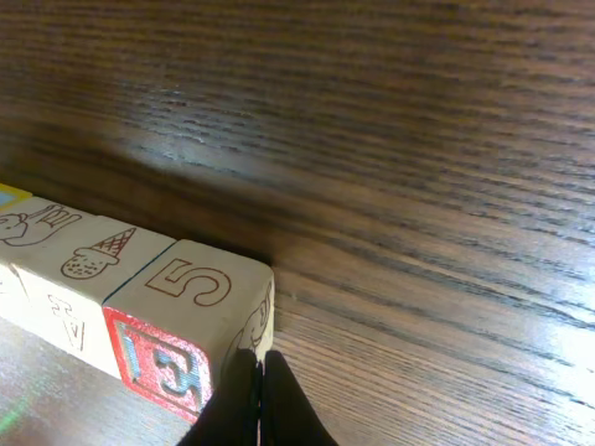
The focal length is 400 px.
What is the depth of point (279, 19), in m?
0.077
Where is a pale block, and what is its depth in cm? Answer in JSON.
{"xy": [190, 311], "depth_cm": 9.1}
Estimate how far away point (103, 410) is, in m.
0.209
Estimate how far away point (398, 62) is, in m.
0.071
